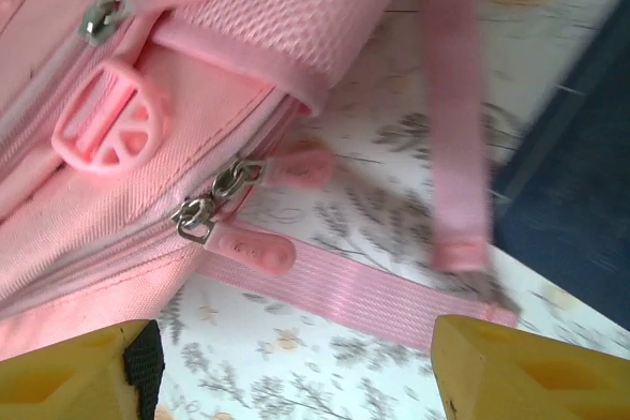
Q: Tearing strips off a print of this image starting at its top, which of the navy book at column 561, row 191 or the pink strap at column 448, row 12 is torn away first?
A: the pink strap
Q: If the image were rotated by 180 degrees, would the navy book at column 561, row 191 lie to the right or left of the pink strap at column 448, row 12?
A: left
Q: To find the navy book at column 561, row 191 in a copy of this photo rotated 180 degrees, should you look on the right or left?
A: left
Q: If the robot shifts sideways to the camera's right, does it go away from or toward the backpack at column 133, row 64?
A: away from
Q: In OpenGL-style texture coordinates with v = 0 at the bottom of the image, which has the smaller v, the navy book at column 561, row 191 or the pink strap at column 448, row 12?
A: the navy book
